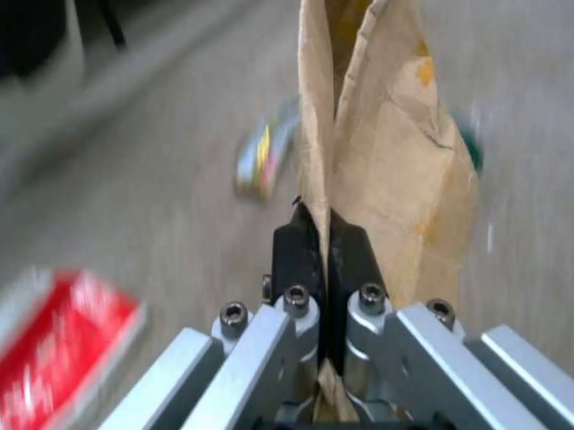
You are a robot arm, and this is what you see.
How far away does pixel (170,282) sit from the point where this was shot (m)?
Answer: about 0.330 metres
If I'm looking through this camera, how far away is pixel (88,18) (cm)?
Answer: about 92.5 centimetres
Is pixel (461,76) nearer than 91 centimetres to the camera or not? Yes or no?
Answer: yes
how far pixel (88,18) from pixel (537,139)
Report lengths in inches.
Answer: about 44.1 inches
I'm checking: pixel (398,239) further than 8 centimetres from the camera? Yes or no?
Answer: yes
